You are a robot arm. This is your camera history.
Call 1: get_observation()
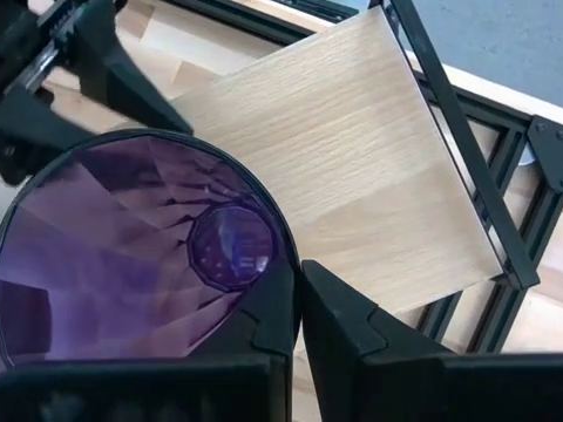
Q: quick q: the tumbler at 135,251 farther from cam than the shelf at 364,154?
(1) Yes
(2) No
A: 2
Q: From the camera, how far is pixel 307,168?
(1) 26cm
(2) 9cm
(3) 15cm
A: 1
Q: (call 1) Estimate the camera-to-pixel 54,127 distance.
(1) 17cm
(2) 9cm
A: 1
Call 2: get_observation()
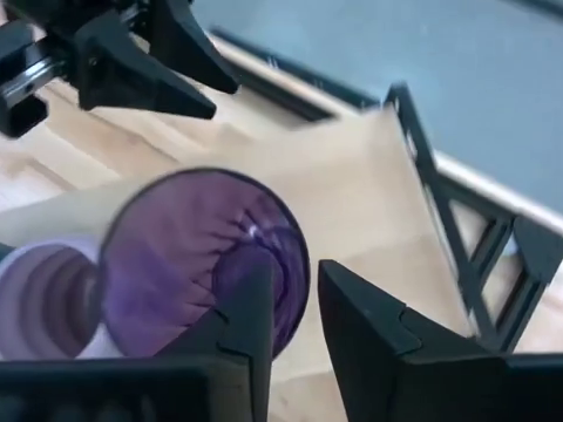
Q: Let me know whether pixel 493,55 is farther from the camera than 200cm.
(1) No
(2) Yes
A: 1
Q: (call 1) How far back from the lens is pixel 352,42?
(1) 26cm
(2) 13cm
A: 1
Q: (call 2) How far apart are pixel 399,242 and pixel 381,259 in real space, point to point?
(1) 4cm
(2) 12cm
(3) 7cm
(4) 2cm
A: 4
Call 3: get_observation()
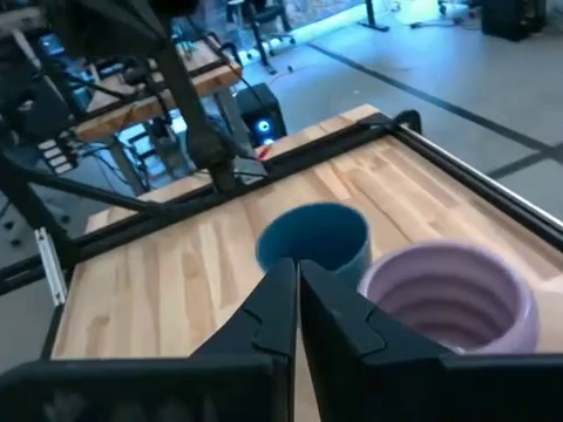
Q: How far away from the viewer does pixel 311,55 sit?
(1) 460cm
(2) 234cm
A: 1
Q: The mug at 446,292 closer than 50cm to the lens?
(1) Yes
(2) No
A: 1
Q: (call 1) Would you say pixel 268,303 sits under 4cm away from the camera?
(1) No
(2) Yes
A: 1
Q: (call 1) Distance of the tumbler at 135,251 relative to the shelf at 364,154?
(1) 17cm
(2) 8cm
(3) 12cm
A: 1
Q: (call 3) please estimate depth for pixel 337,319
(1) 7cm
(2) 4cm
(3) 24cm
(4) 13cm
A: 1
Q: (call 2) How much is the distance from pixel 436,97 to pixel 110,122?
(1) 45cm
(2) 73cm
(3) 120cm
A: 3
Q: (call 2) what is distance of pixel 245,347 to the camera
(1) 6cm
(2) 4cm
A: 1
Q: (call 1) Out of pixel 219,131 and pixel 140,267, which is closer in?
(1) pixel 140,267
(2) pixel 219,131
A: 1
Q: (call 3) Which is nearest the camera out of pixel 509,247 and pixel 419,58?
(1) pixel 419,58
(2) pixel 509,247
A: 2
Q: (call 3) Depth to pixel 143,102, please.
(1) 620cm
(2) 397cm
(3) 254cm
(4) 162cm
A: 4
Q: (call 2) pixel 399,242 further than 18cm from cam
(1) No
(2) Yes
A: 2
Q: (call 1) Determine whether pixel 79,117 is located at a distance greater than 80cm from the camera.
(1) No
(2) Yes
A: 1
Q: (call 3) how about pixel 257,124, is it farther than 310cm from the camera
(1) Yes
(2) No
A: 2
